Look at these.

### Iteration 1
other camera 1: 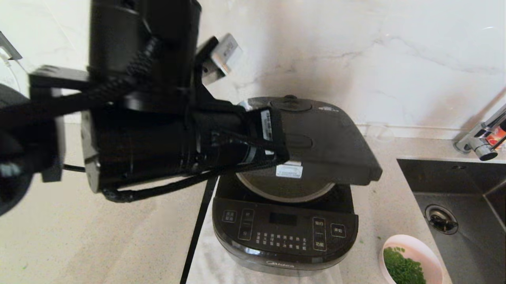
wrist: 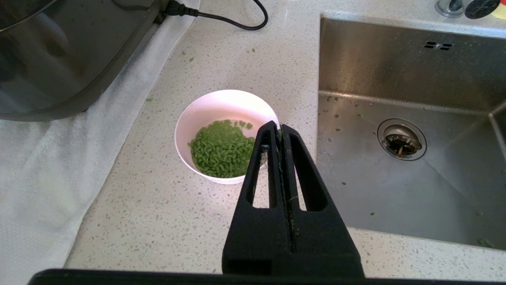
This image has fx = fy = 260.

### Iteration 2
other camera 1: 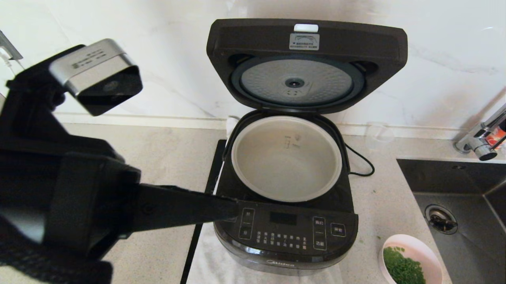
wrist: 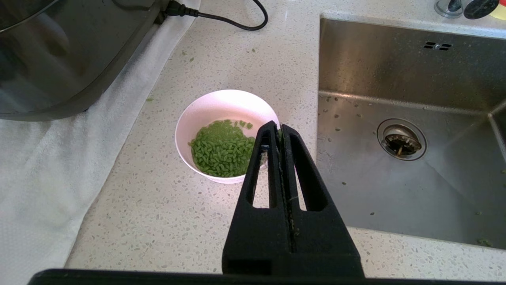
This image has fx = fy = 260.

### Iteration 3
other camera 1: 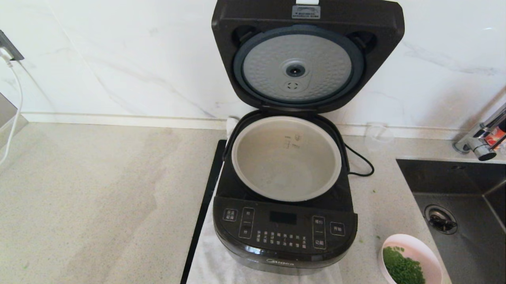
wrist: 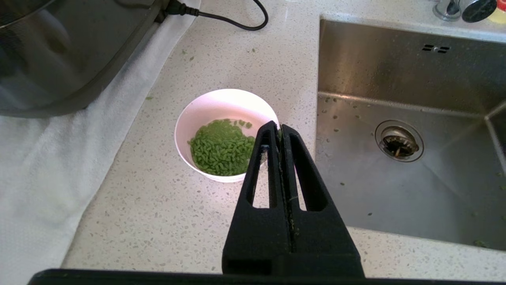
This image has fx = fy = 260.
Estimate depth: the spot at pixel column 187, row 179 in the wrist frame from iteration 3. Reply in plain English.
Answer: Looking through the camera, the spot at pixel column 187, row 179 in the wrist frame from iteration 3 is about 30.0 cm away.
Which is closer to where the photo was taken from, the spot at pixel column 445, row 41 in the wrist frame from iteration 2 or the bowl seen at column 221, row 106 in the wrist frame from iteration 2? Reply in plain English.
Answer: Between the bowl seen at column 221, row 106 in the wrist frame from iteration 2 and the spot at pixel column 445, row 41 in the wrist frame from iteration 2, the nearer to the camera turns out to be the bowl seen at column 221, row 106 in the wrist frame from iteration 2.
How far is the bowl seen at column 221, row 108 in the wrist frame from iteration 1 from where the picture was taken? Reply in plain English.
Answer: Along the camera's viewing axis, the bowl seen at column 221, row 108 in the wrist frame from iteration 1 is 31.1 cm out.
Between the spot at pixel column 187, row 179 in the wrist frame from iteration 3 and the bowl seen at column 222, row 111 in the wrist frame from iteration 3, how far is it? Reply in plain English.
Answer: A straight line from the bowl seen at column 222, row 111 in the wrist frame from iteration 3 to the spot at pixel column 187, row 179 in the wrist frame from iteration 3 would be 9.3 cm long.
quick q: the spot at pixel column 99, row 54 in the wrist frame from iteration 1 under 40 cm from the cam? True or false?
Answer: True.
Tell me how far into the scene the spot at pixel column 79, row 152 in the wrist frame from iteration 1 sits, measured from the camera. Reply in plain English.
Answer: Measured from the camera, the spot at pixel column 79, row 152 in the wrist frame from iteration 1 is 31.1 cm away.
